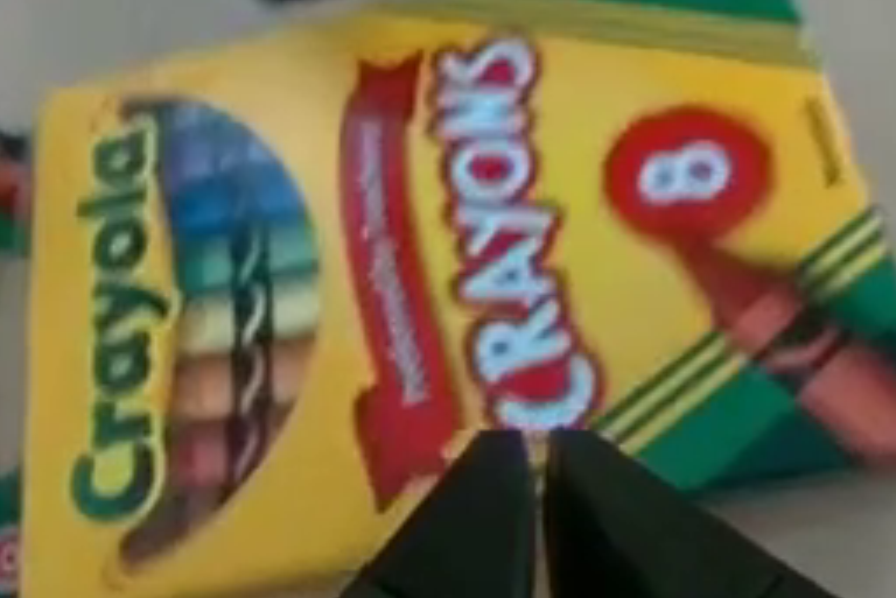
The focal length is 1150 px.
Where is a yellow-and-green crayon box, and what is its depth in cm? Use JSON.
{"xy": [470, 211], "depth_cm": 12.6}
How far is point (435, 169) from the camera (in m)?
0.13
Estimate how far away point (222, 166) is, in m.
0.14
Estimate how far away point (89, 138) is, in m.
0.14
